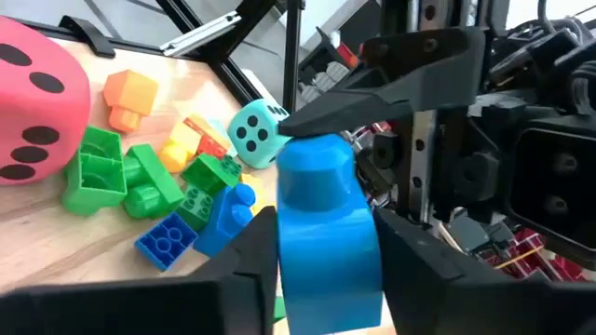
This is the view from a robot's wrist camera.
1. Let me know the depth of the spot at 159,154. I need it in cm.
30.5
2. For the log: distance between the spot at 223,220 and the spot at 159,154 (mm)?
101
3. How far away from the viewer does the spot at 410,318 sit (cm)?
7.9
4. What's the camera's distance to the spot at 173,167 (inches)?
12.1
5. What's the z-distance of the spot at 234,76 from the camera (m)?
0.576
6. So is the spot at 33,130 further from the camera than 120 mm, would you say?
Yes.
